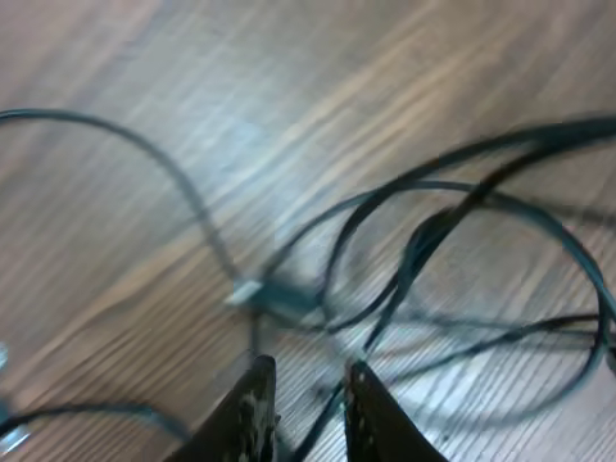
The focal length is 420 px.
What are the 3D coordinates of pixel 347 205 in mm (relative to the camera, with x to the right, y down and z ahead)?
(23, -14, 239)

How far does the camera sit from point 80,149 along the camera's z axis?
21.4 cm

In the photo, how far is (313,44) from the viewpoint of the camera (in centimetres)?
23.6

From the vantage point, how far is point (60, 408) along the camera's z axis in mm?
212

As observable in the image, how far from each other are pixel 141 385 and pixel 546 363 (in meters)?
0.24

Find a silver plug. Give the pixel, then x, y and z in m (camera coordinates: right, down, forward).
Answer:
(247, 294), at (-0.033, 0.035, 0.229)

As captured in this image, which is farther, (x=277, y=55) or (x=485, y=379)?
(x=485, y=379)

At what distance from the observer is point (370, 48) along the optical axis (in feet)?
0.79

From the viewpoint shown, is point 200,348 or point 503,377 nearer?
point 200,348

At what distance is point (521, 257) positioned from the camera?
259mm

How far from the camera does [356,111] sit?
0.24 metres

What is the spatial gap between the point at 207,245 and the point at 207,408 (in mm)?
88

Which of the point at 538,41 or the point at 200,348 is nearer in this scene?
the point at 200,348

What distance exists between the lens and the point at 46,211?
21.1 cm

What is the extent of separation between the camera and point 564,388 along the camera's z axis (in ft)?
0.87

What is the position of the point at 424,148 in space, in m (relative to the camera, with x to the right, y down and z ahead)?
(0.069, -0.050, 0.248)

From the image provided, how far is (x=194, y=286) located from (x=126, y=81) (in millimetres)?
113
